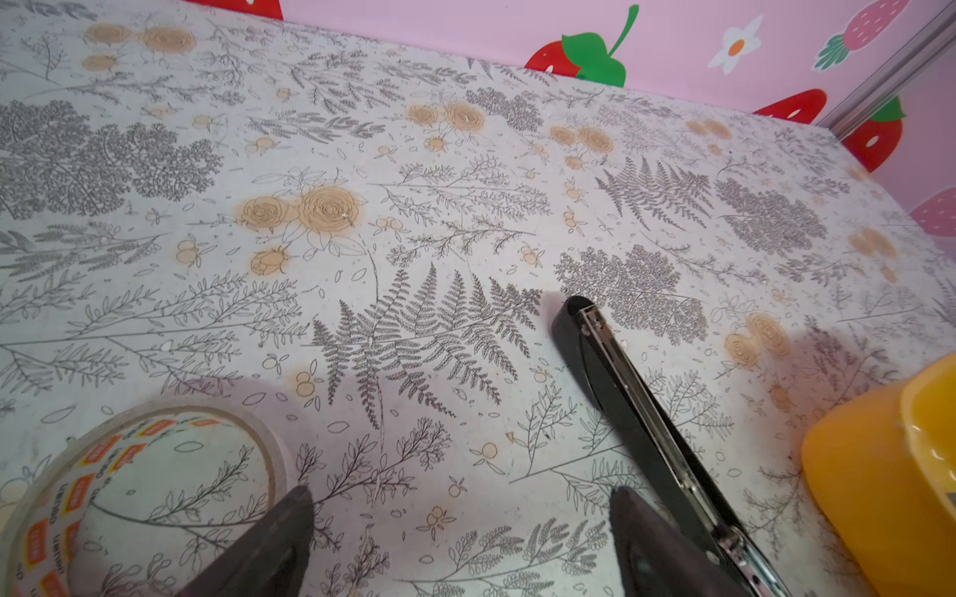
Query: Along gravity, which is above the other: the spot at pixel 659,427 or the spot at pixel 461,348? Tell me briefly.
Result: The spot at pixel 659,427 is higher.
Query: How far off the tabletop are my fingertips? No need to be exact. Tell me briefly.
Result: The drop is 9 cm.
